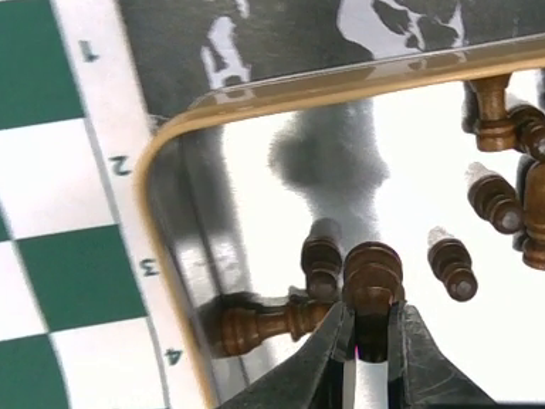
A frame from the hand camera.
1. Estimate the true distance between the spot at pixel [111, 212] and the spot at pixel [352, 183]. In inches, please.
Approx. 3.3 inches.
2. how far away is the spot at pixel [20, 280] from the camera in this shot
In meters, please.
Approx. 0.238 meters.
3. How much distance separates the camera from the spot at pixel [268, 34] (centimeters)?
Approx. 20.6 centimeters.
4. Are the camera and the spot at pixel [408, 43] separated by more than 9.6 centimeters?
Yes.
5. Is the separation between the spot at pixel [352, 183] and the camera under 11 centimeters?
No.
